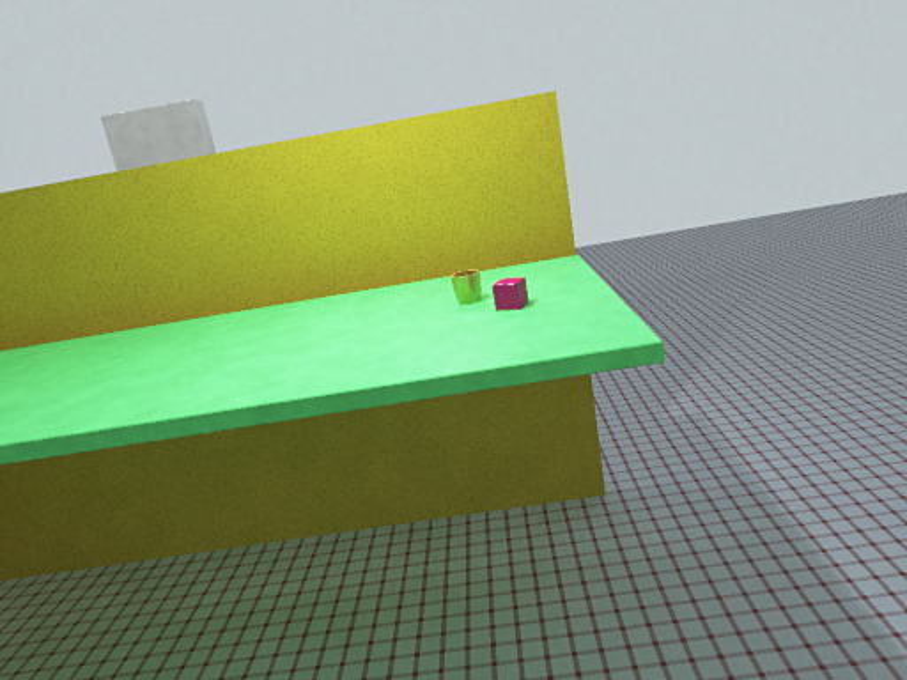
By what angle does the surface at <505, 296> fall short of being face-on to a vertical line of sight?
Around 90 deg

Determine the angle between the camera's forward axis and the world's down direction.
Around 74 deg

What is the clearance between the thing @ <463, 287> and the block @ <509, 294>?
Around 61 mm

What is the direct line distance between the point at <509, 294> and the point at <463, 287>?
Around 121 mm

